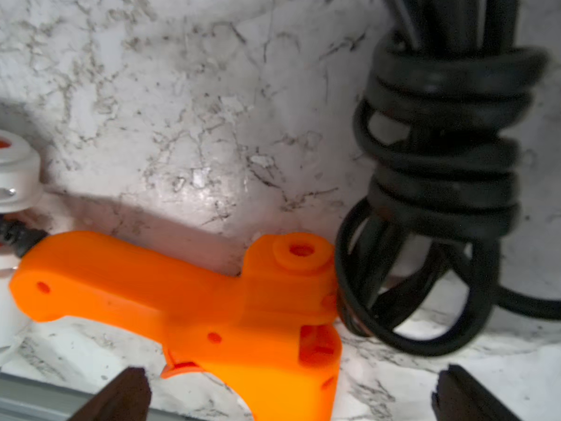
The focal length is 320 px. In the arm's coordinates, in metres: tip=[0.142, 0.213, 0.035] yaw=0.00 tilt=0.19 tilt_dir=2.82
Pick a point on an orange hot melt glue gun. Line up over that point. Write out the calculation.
Orange hot melt glue gun: pixel (248, 329)
Going straight down, the gripper lands at: (296, 377)
Offset right in the picture ≈ -0.015 m
Offset up in the picture ≈ 0.014 m
Picture right, in the arm's axes = (cos(yaw), sin(yaw)) = (cos(0.00), sin(0.00)) = (1.000, 0.000)
Picture up, in the arm's axes = (-sin(yaw), cos(yaw)) = (0.000, 1.000)
Move = offset right * picture right + offset up * picture up = -0.015 * (1.000, 0.000) + 0.014 * (0.000, 1.000) = (-0.015, 0.014) m
Goal = tip + move = (0.142, 0.213) + (-0.015, 0.014) = (0.127, 0.227) m
Distance to move = sqrt((-0.015)^2 + 0.014^2) = 0.021 m
Lined up already (within 0.02 m)? 0.021 >= 0.02, so no
